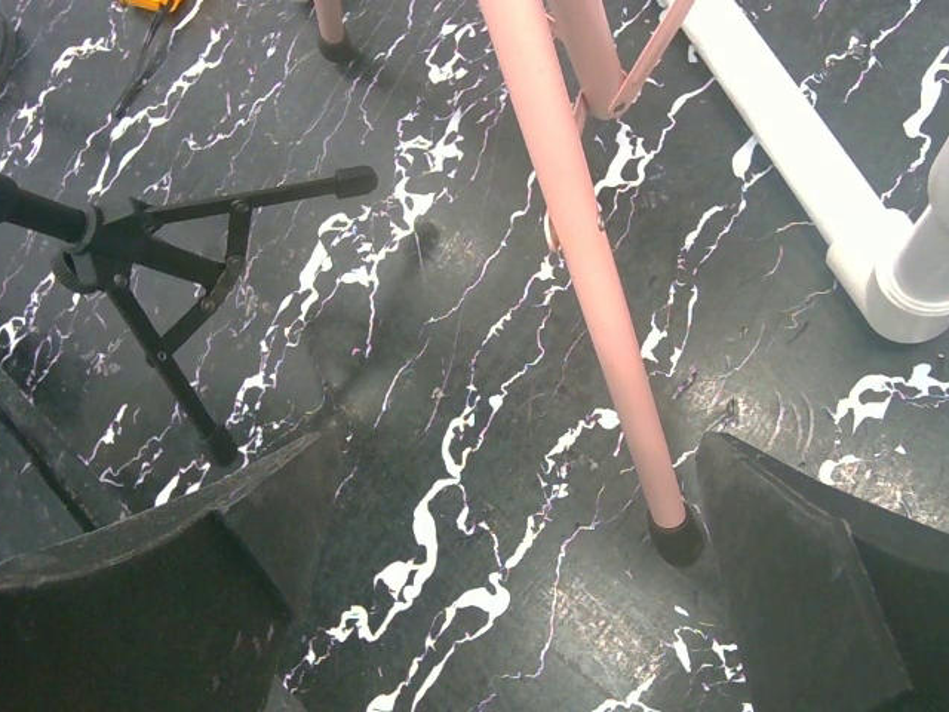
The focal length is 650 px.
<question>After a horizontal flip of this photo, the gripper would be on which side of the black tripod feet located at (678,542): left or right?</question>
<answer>right</answer>
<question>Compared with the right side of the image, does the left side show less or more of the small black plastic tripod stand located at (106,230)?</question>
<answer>more</answer>
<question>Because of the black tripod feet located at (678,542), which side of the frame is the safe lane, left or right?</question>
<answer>left</answer>
